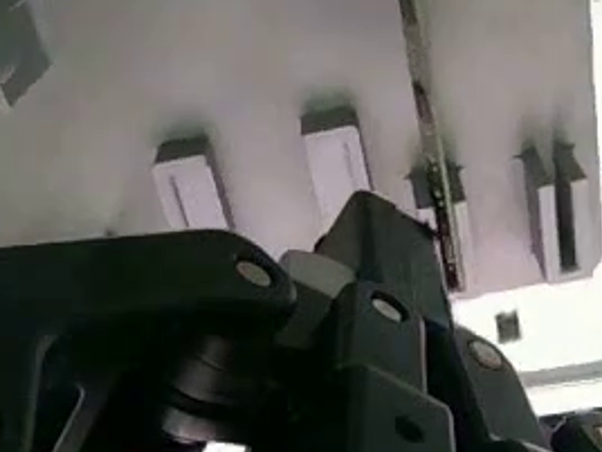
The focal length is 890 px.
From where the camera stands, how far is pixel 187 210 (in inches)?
11.27

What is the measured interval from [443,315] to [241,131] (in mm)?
157

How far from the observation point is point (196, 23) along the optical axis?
0.882ft

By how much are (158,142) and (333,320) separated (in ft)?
0.58

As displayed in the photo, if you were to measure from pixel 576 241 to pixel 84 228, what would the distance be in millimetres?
160

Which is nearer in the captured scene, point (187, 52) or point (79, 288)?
point (79, 288)

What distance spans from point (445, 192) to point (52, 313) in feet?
0.62

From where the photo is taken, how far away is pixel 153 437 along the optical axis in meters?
0.11

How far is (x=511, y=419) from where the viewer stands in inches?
4.52

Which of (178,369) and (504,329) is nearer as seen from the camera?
(178,369)

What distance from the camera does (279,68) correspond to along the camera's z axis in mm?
274

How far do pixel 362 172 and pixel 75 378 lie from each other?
0.617 feet

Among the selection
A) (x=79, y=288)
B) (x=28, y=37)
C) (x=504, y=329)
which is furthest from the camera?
(x=504, y=329)

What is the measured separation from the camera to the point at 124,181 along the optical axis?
29.3cm

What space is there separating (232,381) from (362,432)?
2.8 centimetres

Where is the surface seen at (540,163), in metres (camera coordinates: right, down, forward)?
(0.075, -0.019, 0.280)

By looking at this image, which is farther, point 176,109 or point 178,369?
point 176,109

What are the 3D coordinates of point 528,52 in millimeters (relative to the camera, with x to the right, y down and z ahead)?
(68, -52, 270)

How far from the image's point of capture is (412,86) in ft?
0.91

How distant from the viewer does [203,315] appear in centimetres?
10.7

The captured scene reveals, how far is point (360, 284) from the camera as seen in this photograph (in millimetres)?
128

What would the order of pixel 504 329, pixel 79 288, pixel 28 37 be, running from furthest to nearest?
pixel 504 329, pixel 28 37, pixel 79 288

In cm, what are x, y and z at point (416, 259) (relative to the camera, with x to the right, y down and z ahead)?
(2.0, 0.6, 15.2)
